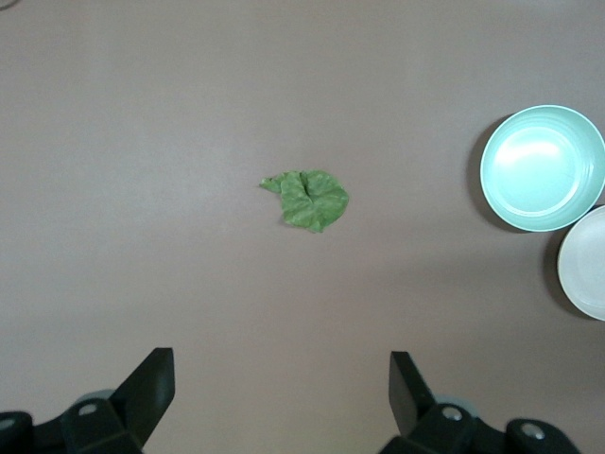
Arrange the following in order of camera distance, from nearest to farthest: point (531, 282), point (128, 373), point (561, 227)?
1. point (561, 227)
2. point (531, 282)
3. point (128, 373)

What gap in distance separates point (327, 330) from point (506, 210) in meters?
0.359

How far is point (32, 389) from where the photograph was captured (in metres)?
0.670

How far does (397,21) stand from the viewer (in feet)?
1.909

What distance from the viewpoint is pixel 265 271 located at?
0.633m

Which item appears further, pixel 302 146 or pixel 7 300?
pixel 7 300

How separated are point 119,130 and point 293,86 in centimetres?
30.2

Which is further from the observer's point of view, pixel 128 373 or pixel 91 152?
pixel 128 373

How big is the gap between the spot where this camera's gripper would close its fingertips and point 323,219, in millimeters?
459

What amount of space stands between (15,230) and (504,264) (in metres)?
0.849

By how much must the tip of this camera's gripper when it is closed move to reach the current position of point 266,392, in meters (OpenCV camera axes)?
(-0.060, 0.229, 0.492)

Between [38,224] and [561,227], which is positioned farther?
[38,224]

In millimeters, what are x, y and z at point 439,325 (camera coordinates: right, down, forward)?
(231, 164, 632)

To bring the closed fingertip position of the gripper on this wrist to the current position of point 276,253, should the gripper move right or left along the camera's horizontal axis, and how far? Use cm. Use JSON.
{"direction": "left", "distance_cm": 3.9}

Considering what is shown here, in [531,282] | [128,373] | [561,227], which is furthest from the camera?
[128,373]

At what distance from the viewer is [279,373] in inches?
25.65

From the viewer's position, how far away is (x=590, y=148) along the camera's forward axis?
0.580 m

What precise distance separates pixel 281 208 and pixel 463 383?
1.456 ft

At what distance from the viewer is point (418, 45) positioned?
585 mm

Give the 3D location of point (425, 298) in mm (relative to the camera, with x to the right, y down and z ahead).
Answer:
(207, 115, 628)

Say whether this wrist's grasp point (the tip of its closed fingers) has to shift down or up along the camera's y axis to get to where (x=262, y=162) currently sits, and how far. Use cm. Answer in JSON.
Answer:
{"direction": "up", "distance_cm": 17.7}

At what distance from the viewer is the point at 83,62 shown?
60.5 centimetres

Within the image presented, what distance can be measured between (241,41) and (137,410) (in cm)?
60.1

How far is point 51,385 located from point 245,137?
57.6 cm

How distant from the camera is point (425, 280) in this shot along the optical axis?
0.625m

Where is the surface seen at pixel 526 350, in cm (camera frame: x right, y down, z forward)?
(38.4, 20.7, 63.2)

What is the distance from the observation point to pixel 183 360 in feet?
2.150
